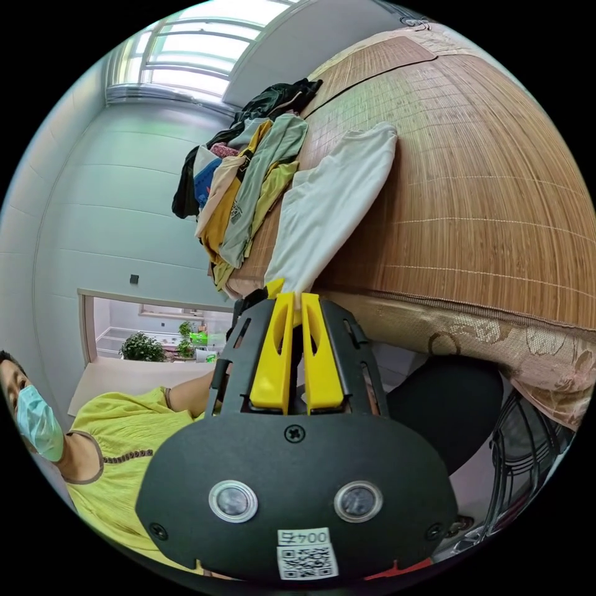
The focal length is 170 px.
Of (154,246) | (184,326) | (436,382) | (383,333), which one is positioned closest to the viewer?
(436,382)

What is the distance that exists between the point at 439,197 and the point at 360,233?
0.413ft

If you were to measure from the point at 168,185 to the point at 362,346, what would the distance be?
227.0cm

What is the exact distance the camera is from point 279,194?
47.7 cm

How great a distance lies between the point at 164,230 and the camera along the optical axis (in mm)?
1390

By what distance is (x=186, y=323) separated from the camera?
408.0 cm

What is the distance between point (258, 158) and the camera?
0.467 meters

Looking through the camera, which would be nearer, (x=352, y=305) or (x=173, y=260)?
(x=352, y=305)

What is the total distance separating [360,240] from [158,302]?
6.605 ft

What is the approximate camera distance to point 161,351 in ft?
7.465

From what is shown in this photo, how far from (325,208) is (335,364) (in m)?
0.277

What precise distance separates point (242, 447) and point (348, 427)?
3.4cm

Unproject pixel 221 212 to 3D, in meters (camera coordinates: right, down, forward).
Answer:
(-0.297, -0.342, 0.571)

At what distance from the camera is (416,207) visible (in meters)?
0.174

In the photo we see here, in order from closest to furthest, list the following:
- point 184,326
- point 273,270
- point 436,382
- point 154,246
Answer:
point 436,382 → point 273,270 → point 154,246 → point 184,326

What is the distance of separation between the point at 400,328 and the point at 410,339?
22 mm

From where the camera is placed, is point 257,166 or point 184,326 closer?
point 257,166

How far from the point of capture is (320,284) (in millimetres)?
301

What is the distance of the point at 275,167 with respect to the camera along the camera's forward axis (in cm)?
47.2

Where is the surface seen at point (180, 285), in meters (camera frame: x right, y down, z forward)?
(-1.272, -0.185, 1.597)

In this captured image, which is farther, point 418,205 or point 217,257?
point 217,257

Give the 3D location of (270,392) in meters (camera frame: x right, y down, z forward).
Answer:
(-0.012, 0.035, 0.062)

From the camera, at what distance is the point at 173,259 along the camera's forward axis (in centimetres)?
151.2
